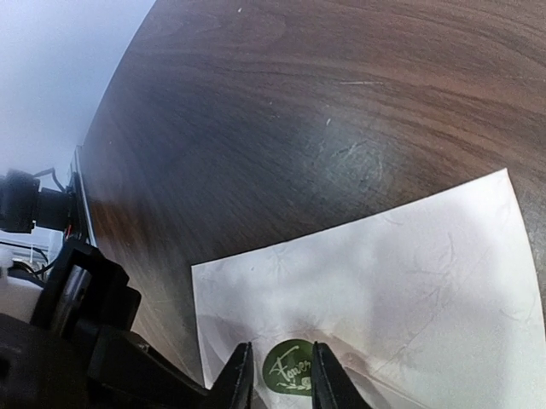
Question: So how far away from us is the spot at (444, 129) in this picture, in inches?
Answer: 3.6 in from the camera.

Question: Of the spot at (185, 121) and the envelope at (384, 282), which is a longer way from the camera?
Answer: The spot at (185, 121) is further.

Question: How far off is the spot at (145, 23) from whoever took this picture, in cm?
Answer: Around 40.6 cm.

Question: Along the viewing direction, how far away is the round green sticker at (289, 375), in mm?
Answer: About 105 mm.

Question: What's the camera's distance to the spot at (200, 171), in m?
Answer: 0.180 m or so.

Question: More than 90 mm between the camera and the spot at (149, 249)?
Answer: Yep

